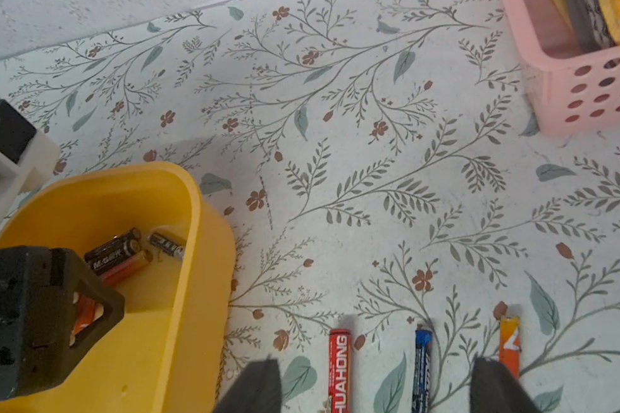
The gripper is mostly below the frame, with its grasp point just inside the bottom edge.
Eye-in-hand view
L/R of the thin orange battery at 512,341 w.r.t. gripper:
right
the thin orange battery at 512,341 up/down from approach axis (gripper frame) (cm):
down 10.1
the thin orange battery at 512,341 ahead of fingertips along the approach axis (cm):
9.8
